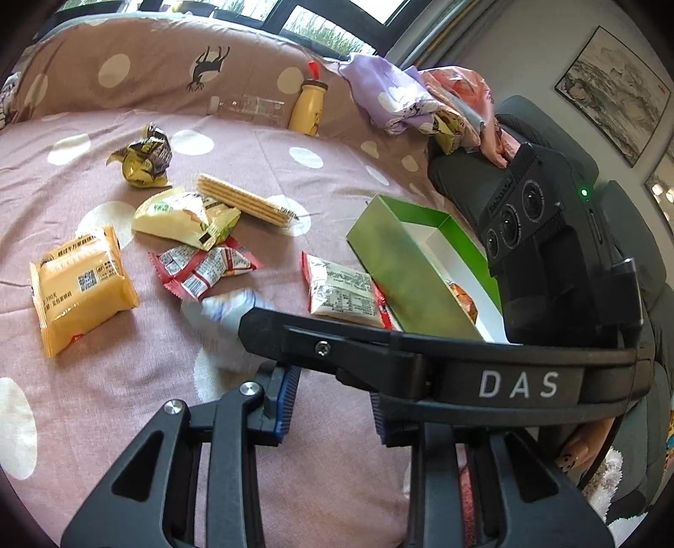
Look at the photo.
**Question:** In terms of depth, which comes first from the camera: point (269, 194) or point (528, 252)?
**Answer:** It looks like point (528, 252) is nearer.

**Question:** Given point (361, 93) and point (456, 386), return the one closer to the camera.
**Answer:** I'd say point (456, 386).

**Question:** Report the depth value at point (155, 308). Roughly is fine.
**Answer:** It's about 153 millimeters away.

